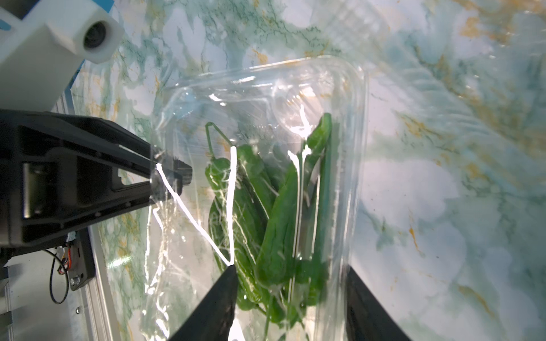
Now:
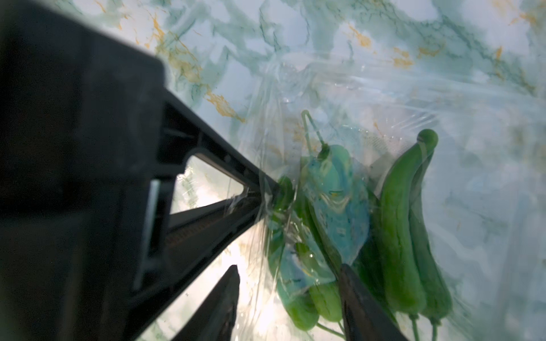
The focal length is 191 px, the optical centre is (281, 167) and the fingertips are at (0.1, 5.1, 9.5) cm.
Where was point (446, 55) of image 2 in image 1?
[330, 51]
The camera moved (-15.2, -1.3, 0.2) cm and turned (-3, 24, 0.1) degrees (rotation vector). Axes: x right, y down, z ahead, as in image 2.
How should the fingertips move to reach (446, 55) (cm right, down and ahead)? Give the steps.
In image 1: (330, 51)
Lens distortion: small
With the camera's turn undone = (330, 51) rotated by (3, -24, -0.1) degrees = (249, 39)
Shift in x = 249 - 446 = -197 px
Pixels from centre = 249 - 281 = -32 px
Depth = (focal length × move right - pixels from centre × move ahead) / shift = (191 × (-15.2) - (-32) × 0.2) / (-197) = (-2903.2 - (-6.4)) / (-197) = -2896.8 / (-197) = 14.7 cm
Right of the camera ≈ 12.7 cm
Down from the camera ≈ -8.1 cm
From the fingertips = (right, down, depth) - fingertips = (12.7, -8.1, 14.7) - (0.1, 5.1, 9.5) = (12.6, -13.2, 5.2) cm
Would closing now pinch that exact spot? no
